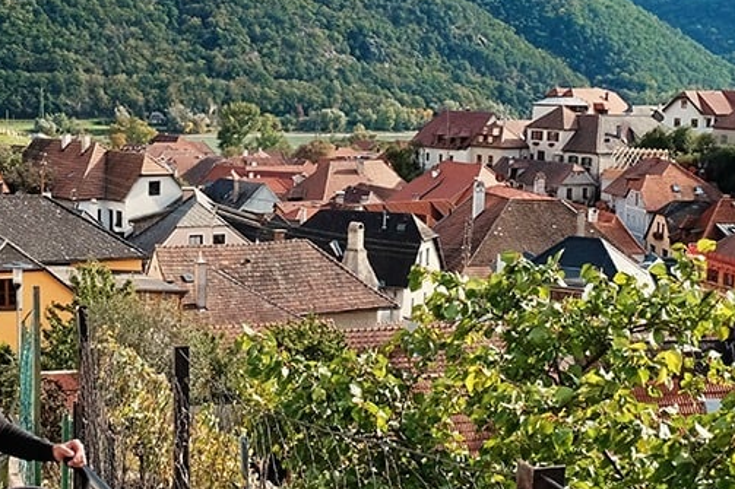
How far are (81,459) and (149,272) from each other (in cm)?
3690

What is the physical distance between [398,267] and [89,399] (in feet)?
184

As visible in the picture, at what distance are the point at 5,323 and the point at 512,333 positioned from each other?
31.7 meters

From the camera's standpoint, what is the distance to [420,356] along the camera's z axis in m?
8.47

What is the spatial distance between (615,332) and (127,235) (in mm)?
61093

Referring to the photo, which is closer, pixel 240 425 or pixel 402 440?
pixel 240 425

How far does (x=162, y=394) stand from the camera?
25.4 ft

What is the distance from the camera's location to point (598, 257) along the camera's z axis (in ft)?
183

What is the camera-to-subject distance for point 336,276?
4227 centimetres

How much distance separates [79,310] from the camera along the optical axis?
6.44 m

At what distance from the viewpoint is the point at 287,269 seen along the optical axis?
41.0m

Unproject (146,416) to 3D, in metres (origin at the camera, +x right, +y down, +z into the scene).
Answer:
(-1.15, 0.90, 6.74)

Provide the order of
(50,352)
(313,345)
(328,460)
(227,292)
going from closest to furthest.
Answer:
(328,460) → (313,345) → (50,352) → (227,292)

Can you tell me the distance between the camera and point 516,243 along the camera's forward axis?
2640 inches

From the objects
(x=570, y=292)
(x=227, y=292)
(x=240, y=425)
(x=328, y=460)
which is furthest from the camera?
(x=227, y=292)

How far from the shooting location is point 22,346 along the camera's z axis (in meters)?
10.1

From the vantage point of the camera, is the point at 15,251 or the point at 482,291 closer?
the point at 482,291

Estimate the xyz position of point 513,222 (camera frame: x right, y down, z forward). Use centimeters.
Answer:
(745, -109, 6851)

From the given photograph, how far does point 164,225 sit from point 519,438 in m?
55.4

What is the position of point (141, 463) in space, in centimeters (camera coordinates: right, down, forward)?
(-99, 96, 565)

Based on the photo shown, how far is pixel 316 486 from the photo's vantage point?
5.78m

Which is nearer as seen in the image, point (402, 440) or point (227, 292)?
point (402, 440)

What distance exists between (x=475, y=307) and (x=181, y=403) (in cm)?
388
